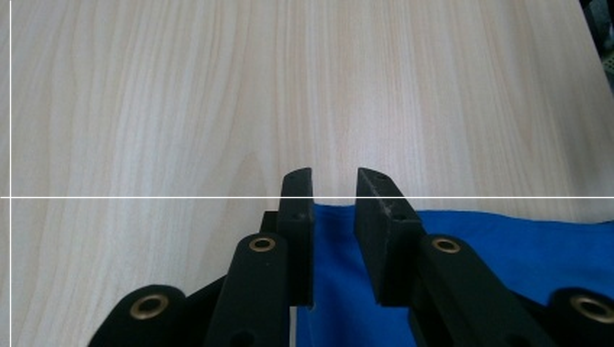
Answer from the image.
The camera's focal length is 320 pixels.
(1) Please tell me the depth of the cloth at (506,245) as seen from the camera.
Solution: approx. 168 millimetres
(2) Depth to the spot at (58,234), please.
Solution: approx. 163 millimetres
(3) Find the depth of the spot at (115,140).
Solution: approx. 183 millimetres
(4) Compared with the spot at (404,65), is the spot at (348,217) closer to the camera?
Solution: yes
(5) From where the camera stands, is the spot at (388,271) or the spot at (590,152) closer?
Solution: the spot at (388,271)
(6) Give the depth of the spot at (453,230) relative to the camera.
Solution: approx. 170 millimetres
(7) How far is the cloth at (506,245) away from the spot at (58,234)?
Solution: approx. 237 millimetres
